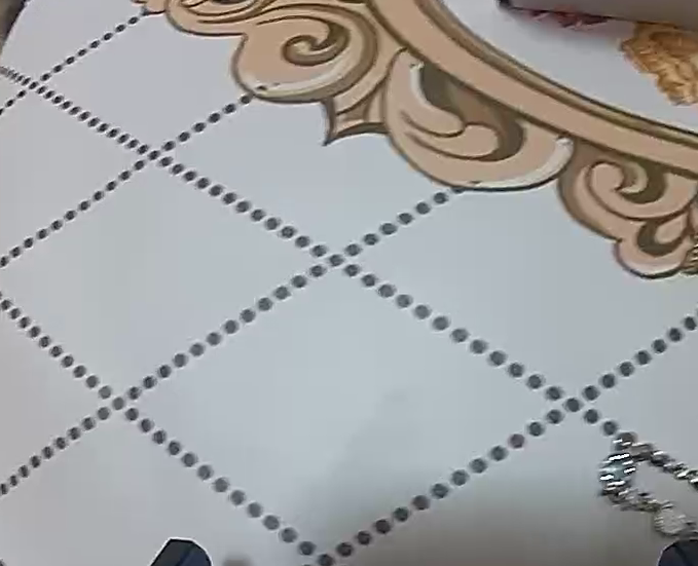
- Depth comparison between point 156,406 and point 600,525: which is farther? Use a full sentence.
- In terms of distance to the camera, between point 156,406 and point 600,525 the larger belongs to point 156,406.
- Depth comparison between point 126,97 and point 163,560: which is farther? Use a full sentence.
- In terms of distance to the camera, between point 126,97 and point 163,560 the larger belongs to point 126,97.
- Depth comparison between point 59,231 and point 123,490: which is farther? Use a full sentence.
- In terms of distance to the camera, between point 59,231 and point 123,490 the larger belongs to point 59,231.
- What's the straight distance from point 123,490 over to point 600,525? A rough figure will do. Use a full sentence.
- The segment joining point 123,490 and point 600,525 has a length of 11 centimeters.
